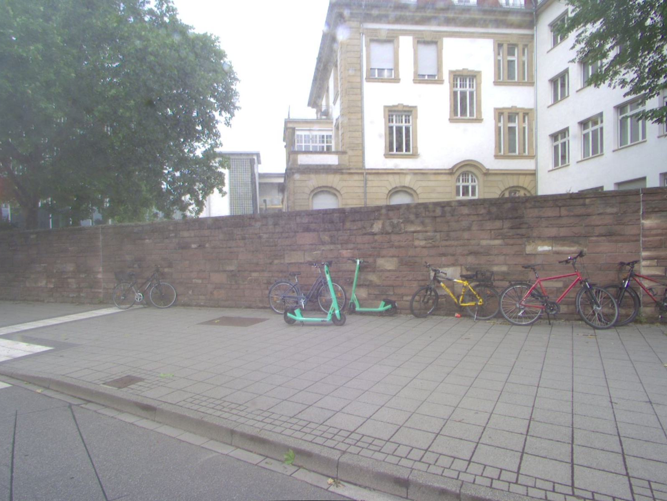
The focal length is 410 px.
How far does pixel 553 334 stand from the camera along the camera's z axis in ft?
21.7

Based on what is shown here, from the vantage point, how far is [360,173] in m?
24.2

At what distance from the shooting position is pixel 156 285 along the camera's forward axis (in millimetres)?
10614

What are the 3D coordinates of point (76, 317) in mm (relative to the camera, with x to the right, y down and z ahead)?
(-6250, 1557, 9643)

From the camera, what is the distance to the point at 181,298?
10808mm

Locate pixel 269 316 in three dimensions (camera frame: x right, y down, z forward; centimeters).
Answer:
(-140, 138, 883)

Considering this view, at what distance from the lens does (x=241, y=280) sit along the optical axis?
397 inches

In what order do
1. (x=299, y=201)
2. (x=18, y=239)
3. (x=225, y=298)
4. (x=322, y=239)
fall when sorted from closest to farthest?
(x=322, y=239), (x=225, y=298), (x=18, y=239), (x=299, y=201)

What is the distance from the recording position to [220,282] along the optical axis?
33.9 ft

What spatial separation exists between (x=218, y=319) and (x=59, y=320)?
12.8 feet

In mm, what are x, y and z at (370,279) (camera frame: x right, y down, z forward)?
(795, 602, 8890)

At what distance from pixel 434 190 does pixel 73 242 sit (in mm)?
19201

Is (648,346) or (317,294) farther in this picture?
(317,294)

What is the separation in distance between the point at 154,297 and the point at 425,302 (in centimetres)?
737

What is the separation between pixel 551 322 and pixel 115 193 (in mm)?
21454

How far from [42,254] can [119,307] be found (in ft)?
14.7

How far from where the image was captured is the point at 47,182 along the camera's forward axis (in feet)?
50.7

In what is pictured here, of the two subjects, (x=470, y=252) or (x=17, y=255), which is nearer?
(x=470, y=252)

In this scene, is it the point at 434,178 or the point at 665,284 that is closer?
the point at 665,284

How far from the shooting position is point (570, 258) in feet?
25.1

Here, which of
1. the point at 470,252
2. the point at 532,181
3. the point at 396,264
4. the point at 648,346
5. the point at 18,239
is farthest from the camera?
the point at 532,181

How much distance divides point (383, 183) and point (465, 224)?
1661 centimetres

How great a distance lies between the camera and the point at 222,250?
33.7 ft
